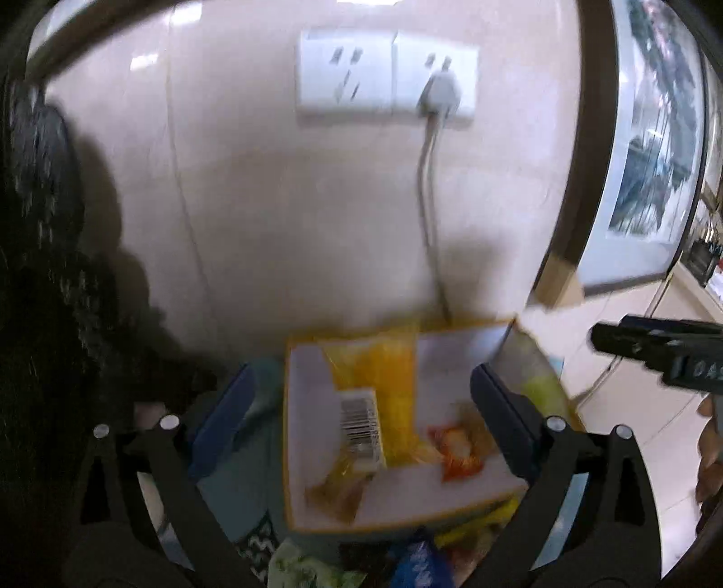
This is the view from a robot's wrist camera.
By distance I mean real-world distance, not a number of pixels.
| direct distance point (321, 275)–point (574, 340) | 24.7 inches |
| camera distance point (574, 340) minus point (584, 187) | 10.9 inches |
| point (151, 350) distance from viewpoint | 10.2 inches |
| nearer the camera, point (286, 420) or point (321, 275) | point (286, 420) |
| point (429, 495) distance from lens | 10.3 inches |
| point (171, 272) depth (from camera) | 11.0 inches |
| point (286, 420) to point (584, 187) straight line | 17.5 inches |
